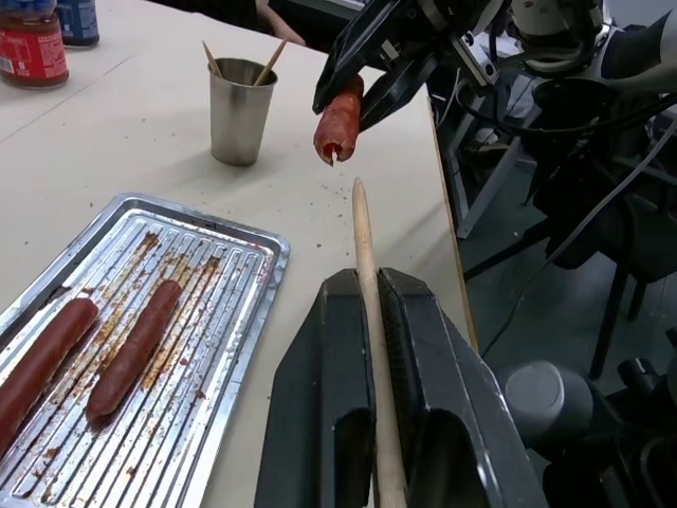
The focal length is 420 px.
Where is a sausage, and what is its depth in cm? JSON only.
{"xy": [132, 357], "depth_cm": 24.4}
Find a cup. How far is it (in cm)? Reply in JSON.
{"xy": [238, 103], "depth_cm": 38.9}
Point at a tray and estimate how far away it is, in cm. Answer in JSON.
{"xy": [151, 459], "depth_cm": 21.6}
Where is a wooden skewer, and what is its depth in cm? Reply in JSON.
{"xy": [388, 452], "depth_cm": 6.6}
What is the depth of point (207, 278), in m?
0.309
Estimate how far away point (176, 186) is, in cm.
38.7
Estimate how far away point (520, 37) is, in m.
0.314
